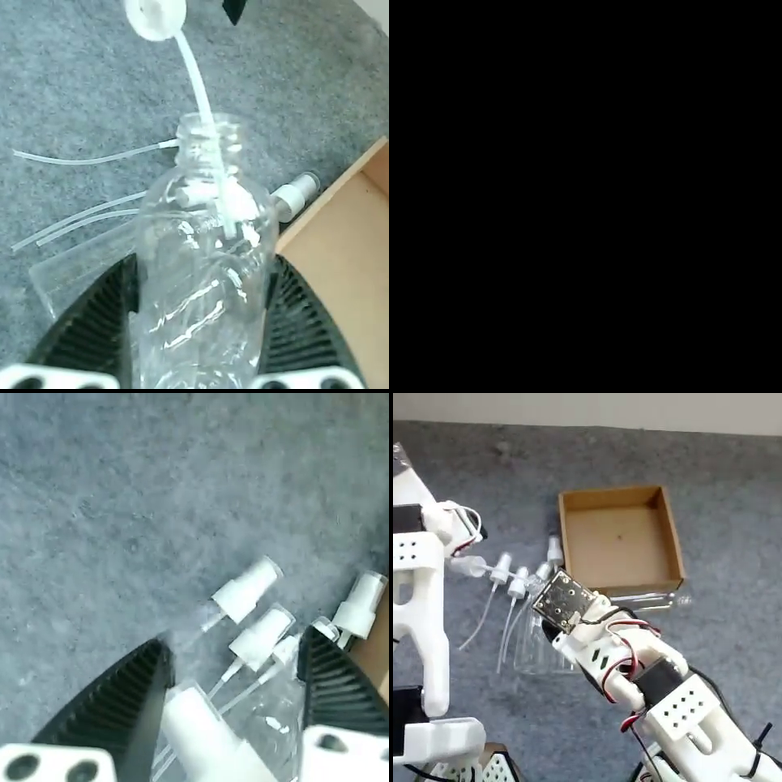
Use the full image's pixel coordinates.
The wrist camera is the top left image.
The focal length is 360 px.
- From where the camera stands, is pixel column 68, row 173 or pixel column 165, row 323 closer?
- Pixel column 165, row 323.
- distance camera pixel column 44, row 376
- 7 centimetres.
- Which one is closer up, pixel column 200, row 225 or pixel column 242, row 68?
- Pixel column 200, row 225.
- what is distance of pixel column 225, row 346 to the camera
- 12 centimetres.
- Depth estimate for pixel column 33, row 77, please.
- 26 centimetres.
